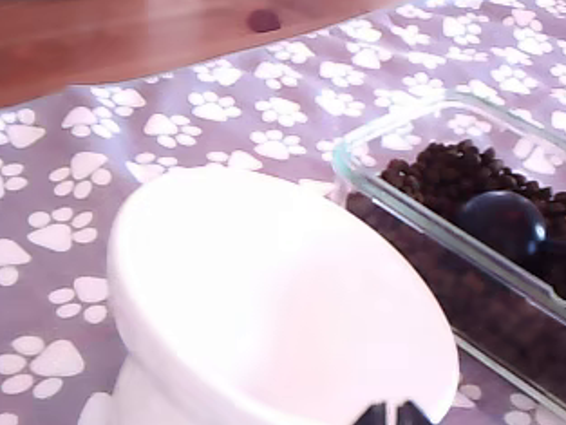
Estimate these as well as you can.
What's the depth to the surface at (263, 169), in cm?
about 46.9 centimetres

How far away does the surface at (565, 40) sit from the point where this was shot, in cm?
about 68.3 centimetres

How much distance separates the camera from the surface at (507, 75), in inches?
about 24.2 inches

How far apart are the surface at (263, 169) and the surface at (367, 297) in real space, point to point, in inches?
about 6.5 inches

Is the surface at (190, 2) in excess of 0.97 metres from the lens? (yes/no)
no

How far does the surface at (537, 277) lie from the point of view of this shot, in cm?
about 35.2 centimetres

